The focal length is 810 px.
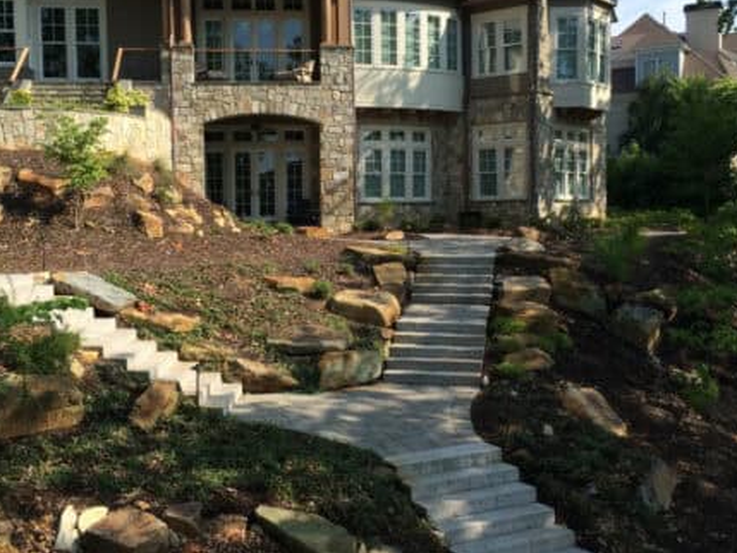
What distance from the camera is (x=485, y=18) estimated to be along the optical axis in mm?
21859

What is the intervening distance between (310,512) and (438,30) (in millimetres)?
17918

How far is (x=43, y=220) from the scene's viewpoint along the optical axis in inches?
486

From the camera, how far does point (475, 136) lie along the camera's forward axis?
22143 mm

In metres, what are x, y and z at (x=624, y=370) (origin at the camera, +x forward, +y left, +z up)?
(10.19, -3.14, -1.14)

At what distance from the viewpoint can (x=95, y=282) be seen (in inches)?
365

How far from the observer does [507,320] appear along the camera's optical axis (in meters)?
10.6

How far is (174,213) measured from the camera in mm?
13828

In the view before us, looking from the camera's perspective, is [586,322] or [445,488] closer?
[445,488]

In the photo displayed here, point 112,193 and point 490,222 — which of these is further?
point 490,222

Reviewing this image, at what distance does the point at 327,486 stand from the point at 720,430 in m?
5.45

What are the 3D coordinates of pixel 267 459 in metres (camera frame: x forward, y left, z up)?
(6.21, 0.78, -1.40)

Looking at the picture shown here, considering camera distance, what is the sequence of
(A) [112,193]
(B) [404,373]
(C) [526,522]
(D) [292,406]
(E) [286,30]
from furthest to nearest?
1. (E) [286,30]
2. (A) [112,193]
3. (B) [404,373]
4. (D) [292,406]
5. (C) [526,522]

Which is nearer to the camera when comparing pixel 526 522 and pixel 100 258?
pixel 526 522

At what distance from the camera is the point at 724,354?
37.4ft

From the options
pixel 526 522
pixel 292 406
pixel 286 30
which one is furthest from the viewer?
pixel 286 30

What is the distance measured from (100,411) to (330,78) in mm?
13525

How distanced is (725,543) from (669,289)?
19.4ft

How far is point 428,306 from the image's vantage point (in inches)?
450

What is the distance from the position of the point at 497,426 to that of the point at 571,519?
1.38 meters

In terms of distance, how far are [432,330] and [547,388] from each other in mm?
1965

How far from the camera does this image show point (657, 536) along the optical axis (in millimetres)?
6759

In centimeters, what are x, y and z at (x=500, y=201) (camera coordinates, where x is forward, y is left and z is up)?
(2183, -355, 202)
